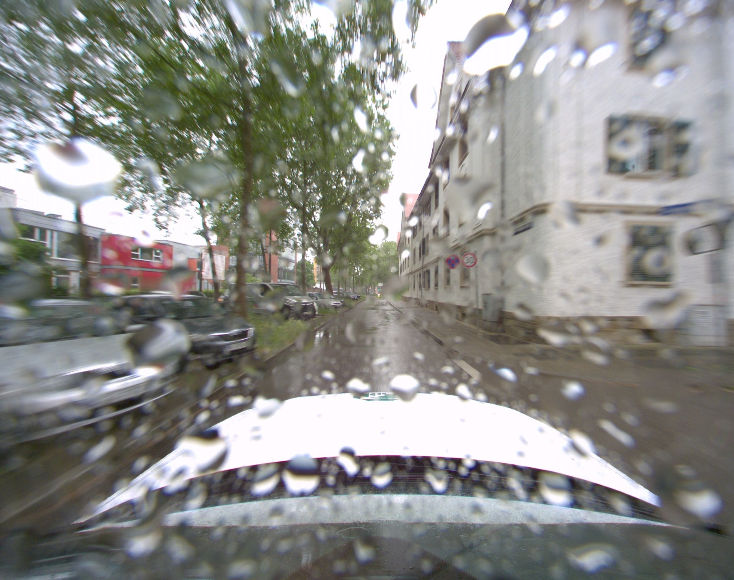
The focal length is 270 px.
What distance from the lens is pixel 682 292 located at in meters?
7.80

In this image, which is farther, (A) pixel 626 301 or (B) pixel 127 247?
(B) pixel 127 247

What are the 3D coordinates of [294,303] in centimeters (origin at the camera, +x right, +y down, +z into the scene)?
(-349, 66, 1230)

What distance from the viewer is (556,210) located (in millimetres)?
7492

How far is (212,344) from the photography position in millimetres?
5349

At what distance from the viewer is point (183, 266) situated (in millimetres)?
38297

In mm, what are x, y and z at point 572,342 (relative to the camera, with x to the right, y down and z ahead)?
(5138, 1374, 7039)

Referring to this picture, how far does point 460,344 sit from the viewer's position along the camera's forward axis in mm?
7216

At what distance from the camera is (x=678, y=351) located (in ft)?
20.7

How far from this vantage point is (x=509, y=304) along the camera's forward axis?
9173 millimetres

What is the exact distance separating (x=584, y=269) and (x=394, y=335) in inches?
223

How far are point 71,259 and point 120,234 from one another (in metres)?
4.61

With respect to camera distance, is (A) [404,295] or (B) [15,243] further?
(A) [404,295]

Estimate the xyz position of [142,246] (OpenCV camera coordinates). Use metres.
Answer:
(-26.51, -4.81, 31.66)

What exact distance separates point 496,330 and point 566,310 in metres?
2.32

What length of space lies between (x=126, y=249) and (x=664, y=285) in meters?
41.2

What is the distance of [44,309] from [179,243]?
39.5m

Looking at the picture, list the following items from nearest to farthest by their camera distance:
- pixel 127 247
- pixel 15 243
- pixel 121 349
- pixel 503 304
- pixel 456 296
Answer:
pixel 121 349
pixel 503 304
pixel 456 296
pixel 15 243
pixel 127 247

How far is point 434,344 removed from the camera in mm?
7563

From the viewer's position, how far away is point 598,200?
750 cm

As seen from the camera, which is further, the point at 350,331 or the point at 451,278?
the point at 451,278

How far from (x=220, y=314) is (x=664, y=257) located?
11.5 meters

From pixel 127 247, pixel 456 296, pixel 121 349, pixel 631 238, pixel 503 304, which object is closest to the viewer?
pixel 121 349
